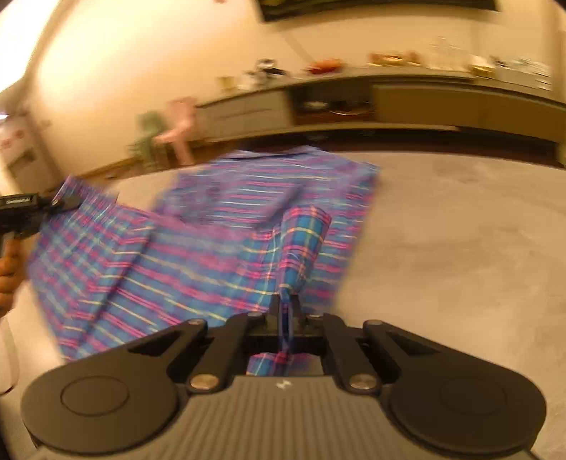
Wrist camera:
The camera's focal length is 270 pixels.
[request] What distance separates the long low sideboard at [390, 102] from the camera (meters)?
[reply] 1.109 m.
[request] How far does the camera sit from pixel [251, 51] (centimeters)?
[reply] 146.3 cm.
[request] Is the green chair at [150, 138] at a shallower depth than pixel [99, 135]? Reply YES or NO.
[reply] YES.
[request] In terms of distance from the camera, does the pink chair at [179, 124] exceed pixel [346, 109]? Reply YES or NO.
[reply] YES.
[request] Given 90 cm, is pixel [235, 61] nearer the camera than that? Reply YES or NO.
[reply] NO.
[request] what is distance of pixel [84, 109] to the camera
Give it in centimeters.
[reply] 218.2 cm.
